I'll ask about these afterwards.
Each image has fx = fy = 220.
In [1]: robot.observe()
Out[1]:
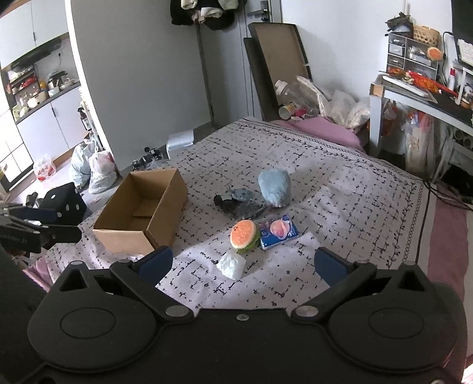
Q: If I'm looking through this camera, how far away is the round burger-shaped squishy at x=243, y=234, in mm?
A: 400 mm
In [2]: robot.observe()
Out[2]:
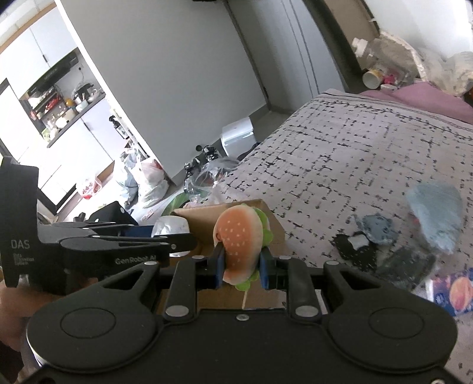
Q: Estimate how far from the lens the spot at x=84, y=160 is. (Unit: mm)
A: 1919 mm
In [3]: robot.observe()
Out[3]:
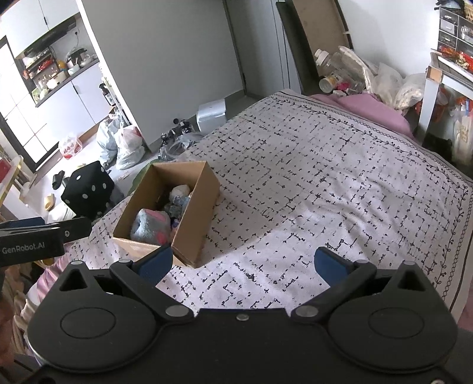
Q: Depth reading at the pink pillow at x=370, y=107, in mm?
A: 584 mm
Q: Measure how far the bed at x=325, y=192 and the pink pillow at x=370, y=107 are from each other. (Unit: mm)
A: 387 mm
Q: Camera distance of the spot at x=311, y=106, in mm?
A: 630 mm
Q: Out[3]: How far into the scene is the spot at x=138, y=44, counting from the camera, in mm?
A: 1015 mm
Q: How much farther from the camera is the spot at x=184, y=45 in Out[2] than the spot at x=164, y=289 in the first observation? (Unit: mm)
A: 693 mm
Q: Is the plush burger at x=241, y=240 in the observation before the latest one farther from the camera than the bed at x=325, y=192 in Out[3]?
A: No
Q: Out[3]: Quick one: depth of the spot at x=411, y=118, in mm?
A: 578 mm
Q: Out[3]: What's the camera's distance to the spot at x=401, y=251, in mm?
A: 311 mm
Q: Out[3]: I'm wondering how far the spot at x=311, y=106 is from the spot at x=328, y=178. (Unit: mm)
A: 298 mm
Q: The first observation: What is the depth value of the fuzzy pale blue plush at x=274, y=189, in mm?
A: 464 mm
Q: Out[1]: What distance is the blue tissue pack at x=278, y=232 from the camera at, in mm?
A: 410 mm
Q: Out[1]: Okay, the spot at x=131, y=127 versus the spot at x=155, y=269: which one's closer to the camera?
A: The spot at x=155, y=269
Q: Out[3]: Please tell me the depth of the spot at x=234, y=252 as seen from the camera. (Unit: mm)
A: 397 mm
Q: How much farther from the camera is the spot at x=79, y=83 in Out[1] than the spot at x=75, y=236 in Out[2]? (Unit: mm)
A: 1563 mm
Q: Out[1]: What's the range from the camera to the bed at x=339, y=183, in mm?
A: 527 mm
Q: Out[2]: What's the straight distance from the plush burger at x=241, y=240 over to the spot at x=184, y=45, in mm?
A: 1361 mm
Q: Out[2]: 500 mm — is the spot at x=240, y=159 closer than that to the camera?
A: No
